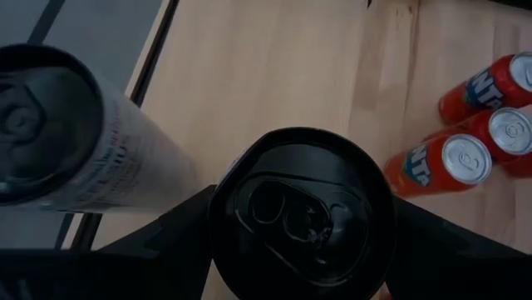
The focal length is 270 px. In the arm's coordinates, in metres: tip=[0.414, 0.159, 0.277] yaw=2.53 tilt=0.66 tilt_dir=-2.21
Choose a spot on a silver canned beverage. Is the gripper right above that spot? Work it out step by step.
Silver canned beverage: at (91, 158)
Going straight down, the gripper lands at: (292, 199)
Offset right in the image ~ -0.067 m
Offset up in the image ~ 0.009 m
Image right, in the arm's axes = (cos(yaw), sin(yaw)) = (cos(2.53), sin(2.53)) = (-0.819, 0.574)
Image up, in the arm's axes = (-sin(yaw), cos(yaw)) = (-0.574, -0.819)
Move = offset right * image right + offset up * image up = -0.067 * (-0.819, 0.574) + 0.009 * (-0.574, -0.819) = (0.050, -0.046) m
Target = tip + move = (0.414, 0.159) + (0.050, -0.046) = (0.464, 0.113) m
Length of the move = sqrt(0.050**2 + (-0.046)**2) = 0.068 m
Lined up (within 0.02 m)? 0.068 >= 0.02, so no
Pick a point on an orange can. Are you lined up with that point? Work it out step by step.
Orange can: at (445, 166)
Going straight down, the gripper lands at: (292, 199)
Offset right in the image ~ 0.181 m
Offset up in the image ~ 0.059 m
Image right, in the arm's axes = (cos(yaw), sin(yaw)) = (cos(2.53), sin(2.53)) = (-0.819, 0.574)
Image up, in the arm's axes = (-sin(yaw), cos(yaw)) = (-0.574, -0.819)
Move = offset right * image right + offset up * image up = 0.181 * (-0.819, 0.574) + 0.059 * (-0.574, -0.819) = (-0.182, 0.056) m
Target = tip + move = (0.414, 0.159) + (-0.182, 0.056) = (0.232, 0.215) m
Length of the move = sqrt((-0.182)**2 + 0.056**2) = 0.190 m
Lined up (within 0.02 m)? 0.190 >= 0.02, so no
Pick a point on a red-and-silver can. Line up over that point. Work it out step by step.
Red-and-silver can: at (497, 88)
Going straight down, the gripper lands at: (292, 199)
Offset right in the image ~ 0.274 m
Offset up in the image ~ 0.160 m
Image right, in the arm's axes = (cos(yaw), sin(yaw)) = (cos(2.53), sin(2.53)) = (-0.819, 0.574)
Image up, in the arm's axes = (-sin(yaw), cos(yaw)) = (-0.574, -0.819)
Move = offset right * image right + offset up * image up = 0.274 * (-0.819, 0.574) + 0.160 * (-0.574, -0.819) = (-0.316, 0.026) m
Target = tip + move = (0.414, 0.159) + (-0.316, 0.026) = (0.098, 0.185) m
Length of the move = sqrt((-0.316)**2 + 0.026**2) = 0.317 m
Lined up before the move (within 0.02 m)? 0.317 >= 0.02, so no
